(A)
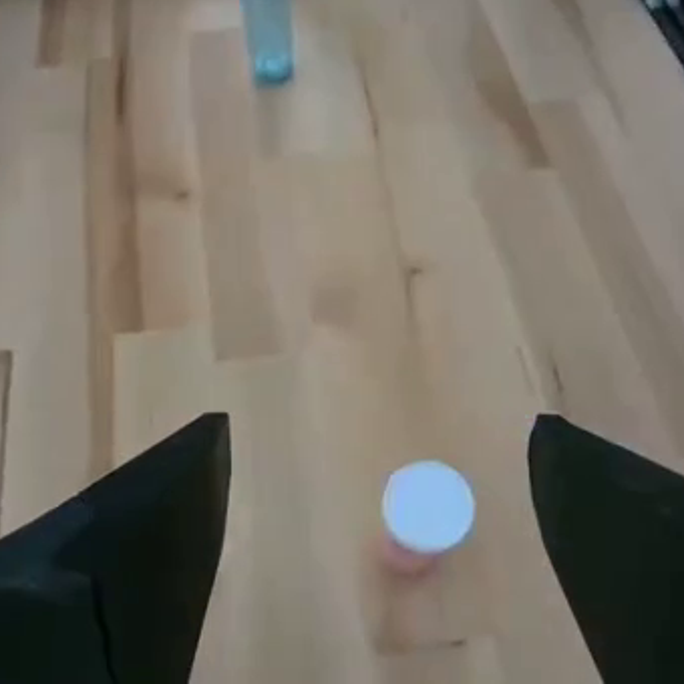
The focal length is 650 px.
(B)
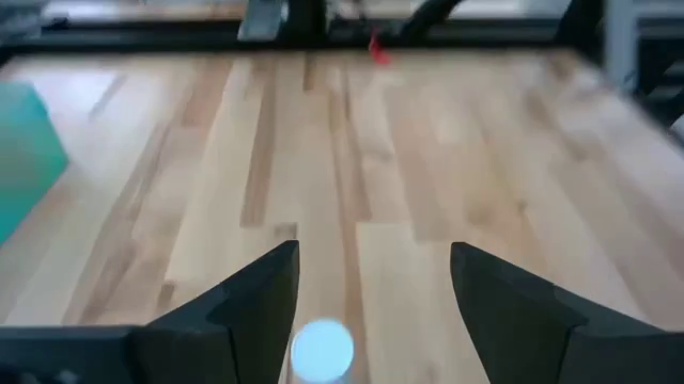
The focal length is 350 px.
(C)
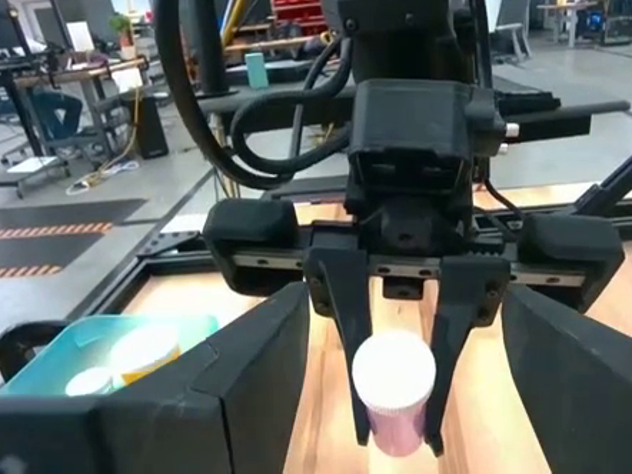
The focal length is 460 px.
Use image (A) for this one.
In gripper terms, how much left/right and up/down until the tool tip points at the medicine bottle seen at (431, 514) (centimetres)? right: 2, down: 6
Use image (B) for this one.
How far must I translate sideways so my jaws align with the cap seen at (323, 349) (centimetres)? left: 2
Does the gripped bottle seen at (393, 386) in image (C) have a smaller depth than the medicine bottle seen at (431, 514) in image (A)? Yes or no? yes
